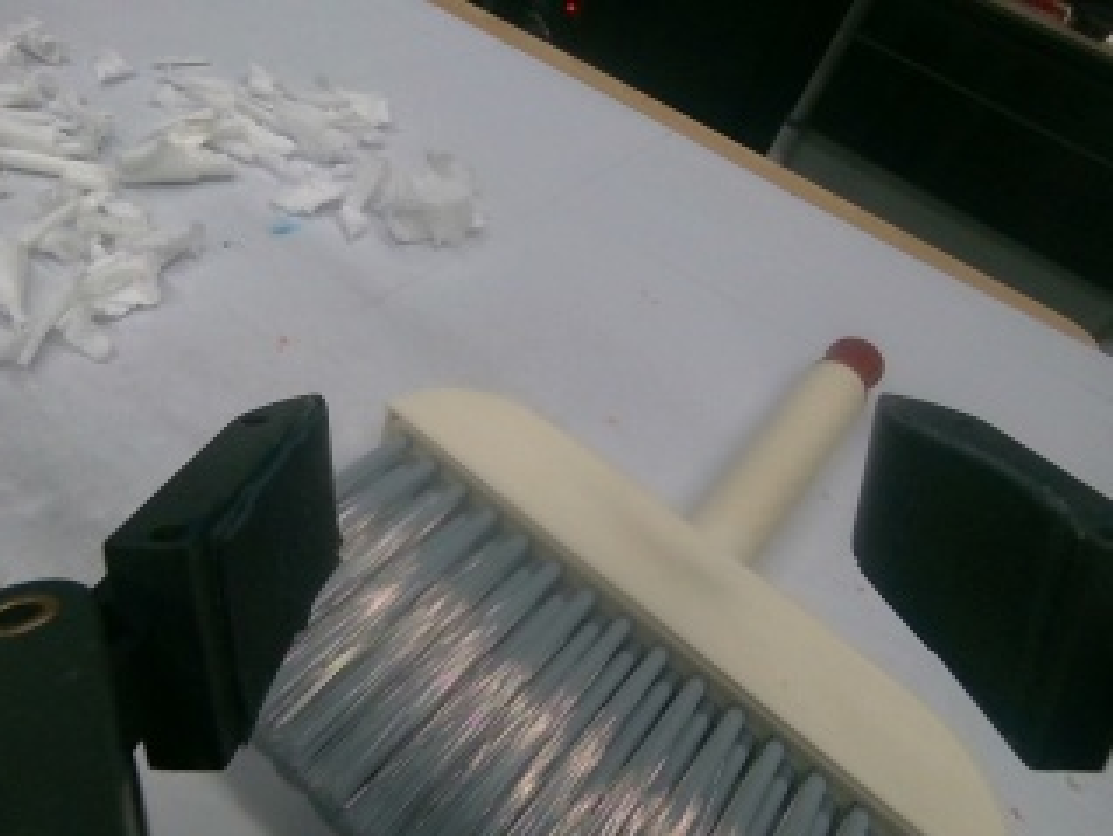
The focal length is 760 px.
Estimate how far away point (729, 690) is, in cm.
16.4
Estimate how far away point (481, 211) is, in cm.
30.9
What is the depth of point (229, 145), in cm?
28.8
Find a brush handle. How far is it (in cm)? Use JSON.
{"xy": [754, 498], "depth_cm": 22.4}
